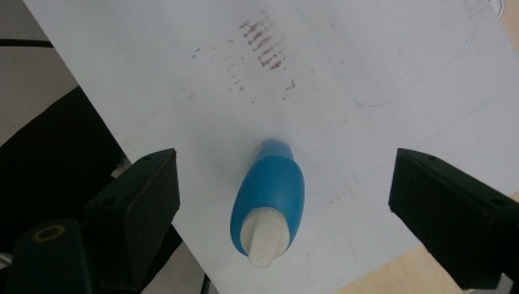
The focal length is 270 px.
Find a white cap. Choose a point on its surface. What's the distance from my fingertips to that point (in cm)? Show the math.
Where the fingertips would meet: at (280, 162), depth ≈ 11.2 cm
White cap: at (263, 234), depth ≈ 16.8 cm
Ahead = object depth − fingertip depth = 16.8 − 11.2 = 5.6 cm
Right of the fingertips ≈ -0.6 cm
Down from the fingertips ≈ 4.9 cm
Straight-line distance = √(ahead² + right² + down²) = √(5.6² + (-0.6)² + 4.9²) = 7.5 cm
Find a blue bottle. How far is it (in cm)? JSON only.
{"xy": [267, 211], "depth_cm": 17.8}
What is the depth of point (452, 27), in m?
0.34
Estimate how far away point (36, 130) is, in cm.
48.4
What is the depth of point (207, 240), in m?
0.38
